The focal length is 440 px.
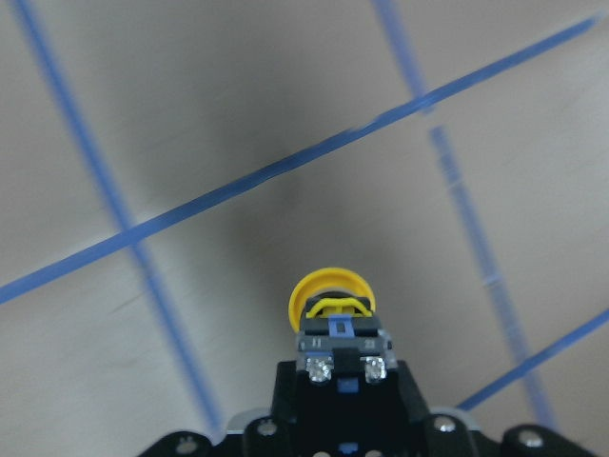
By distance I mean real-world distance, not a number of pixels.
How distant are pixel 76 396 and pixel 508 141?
1.253 feet

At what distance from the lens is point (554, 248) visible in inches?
15.09

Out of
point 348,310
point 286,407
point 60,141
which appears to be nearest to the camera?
point 286,407

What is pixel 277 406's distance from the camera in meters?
0.127

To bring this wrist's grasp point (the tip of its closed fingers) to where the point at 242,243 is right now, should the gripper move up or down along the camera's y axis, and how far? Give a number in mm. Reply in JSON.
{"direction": "up", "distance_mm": 48}

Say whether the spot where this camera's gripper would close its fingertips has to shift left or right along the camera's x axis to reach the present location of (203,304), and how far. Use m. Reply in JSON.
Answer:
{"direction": "left", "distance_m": 0.086}

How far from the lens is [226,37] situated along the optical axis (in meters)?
0.319

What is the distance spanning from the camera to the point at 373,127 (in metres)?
0.345

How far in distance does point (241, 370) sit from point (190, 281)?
0.075 meters

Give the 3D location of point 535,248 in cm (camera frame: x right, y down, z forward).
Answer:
(19.6, 1.5, 37.9)

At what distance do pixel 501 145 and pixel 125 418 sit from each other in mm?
358

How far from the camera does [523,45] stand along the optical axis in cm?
37.7

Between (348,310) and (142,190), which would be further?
(142,190)

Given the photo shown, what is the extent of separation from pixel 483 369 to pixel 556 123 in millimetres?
221

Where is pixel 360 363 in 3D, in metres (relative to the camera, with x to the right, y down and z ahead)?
(0.016, 0.039, 0.131)

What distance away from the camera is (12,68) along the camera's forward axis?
0.944ft

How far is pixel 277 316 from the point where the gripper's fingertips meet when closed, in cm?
17.0

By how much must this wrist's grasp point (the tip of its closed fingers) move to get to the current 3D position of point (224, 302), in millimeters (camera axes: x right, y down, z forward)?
(-72, -6, 157)

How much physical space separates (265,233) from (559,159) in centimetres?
26.7

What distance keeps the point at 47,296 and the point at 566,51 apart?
45.7cm

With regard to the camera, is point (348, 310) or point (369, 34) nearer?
point (348, 310)

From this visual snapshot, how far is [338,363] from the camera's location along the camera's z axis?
0.427 feet

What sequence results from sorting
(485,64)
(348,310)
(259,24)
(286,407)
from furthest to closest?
(485,64) > (259,24) > (348,310) > (286,407)

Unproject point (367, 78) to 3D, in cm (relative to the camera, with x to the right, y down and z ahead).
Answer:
(4.7, -11.8, 34.4)

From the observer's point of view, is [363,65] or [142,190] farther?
[363,65]

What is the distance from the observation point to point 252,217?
1.059ft

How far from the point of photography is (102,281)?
0.980 feet
